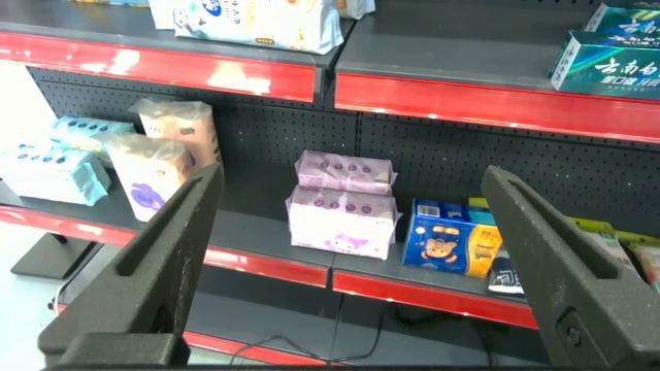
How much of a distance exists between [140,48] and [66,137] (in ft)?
1.696

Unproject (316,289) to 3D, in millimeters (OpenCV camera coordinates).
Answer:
(-37, 290, 993)

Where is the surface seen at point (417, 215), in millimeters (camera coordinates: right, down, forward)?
(154, 44, 588)

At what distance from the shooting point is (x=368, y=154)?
81.3 cm

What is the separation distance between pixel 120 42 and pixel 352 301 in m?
0.817

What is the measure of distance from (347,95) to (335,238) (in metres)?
0.328

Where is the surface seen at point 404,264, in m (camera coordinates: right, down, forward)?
(0.150, 0.146, 0.666)

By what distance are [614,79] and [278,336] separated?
0.849 m

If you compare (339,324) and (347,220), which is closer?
(347,220)

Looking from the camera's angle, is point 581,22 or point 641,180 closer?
point 581,22

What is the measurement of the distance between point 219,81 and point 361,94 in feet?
0.581

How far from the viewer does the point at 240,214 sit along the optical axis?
2.449 ft

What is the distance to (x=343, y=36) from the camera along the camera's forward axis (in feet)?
1.544

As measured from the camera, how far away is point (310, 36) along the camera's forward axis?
40.1 cm

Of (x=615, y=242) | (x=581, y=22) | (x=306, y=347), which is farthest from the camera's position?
(x=306, y=347)

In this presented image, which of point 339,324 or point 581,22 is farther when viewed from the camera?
point 339,324

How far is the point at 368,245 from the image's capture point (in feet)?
2.140

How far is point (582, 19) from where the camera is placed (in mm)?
537

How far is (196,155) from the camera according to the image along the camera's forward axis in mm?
727

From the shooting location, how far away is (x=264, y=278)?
3.300 feet

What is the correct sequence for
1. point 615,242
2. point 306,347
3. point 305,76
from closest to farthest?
point 305,76
point 615,242
point 306,347

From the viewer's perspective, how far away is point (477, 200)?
29.73 inches

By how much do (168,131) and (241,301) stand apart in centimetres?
51.1
